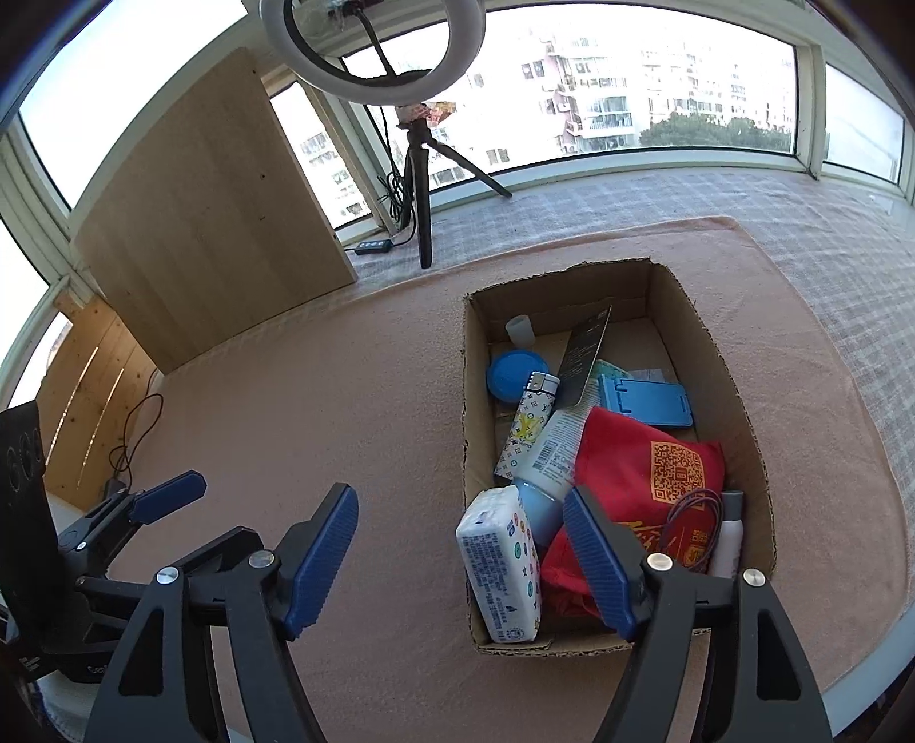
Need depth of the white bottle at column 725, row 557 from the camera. 14.3 centimetres
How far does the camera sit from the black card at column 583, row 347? 25.9 centimetres
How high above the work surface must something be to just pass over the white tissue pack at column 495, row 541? 9.3 centimetres
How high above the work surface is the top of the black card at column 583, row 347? 4.3 centimetres
